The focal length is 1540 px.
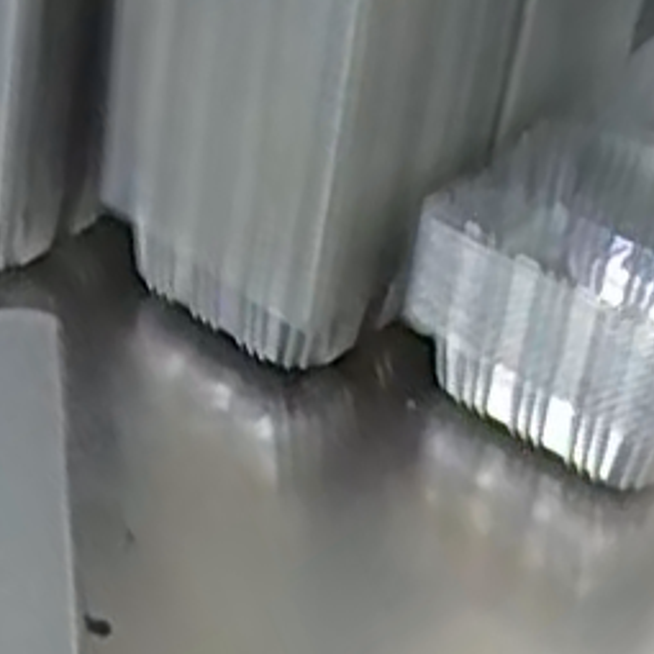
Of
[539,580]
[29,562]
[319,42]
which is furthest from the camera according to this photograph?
[539,580]

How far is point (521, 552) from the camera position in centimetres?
64.9

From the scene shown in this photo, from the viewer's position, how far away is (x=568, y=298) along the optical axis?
573mm

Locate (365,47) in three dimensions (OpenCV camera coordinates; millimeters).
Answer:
(14, -102, 555)

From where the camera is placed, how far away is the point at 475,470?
0.638 m

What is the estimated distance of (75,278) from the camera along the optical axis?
0.770 metres

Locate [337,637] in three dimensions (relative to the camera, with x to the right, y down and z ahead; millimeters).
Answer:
(5, 135, 696)

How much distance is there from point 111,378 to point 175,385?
0.127 feet

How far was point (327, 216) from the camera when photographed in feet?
1.978

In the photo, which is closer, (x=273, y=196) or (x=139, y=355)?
(x=273, y=196)

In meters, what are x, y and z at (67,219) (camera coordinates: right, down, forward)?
(-0.121, -0.050, 0.723)

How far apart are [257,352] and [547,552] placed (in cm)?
14.6

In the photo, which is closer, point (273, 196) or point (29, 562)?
point (29, 562)

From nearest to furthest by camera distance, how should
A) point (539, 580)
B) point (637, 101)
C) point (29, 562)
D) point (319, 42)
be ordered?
1. point (29, 562)
2. point (319, 42)
3. point (539, 580)
4. point (637, 101)

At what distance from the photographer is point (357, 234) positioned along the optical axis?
0.632m

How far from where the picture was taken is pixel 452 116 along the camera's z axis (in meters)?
0.637

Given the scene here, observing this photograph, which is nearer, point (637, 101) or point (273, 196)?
point (273, 196)

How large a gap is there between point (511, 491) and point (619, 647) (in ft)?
0.327

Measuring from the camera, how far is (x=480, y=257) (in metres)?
0.598

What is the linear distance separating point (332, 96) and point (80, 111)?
152mm

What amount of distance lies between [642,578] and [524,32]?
0.782ft

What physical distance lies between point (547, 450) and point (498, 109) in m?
0.148

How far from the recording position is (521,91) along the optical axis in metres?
0.670
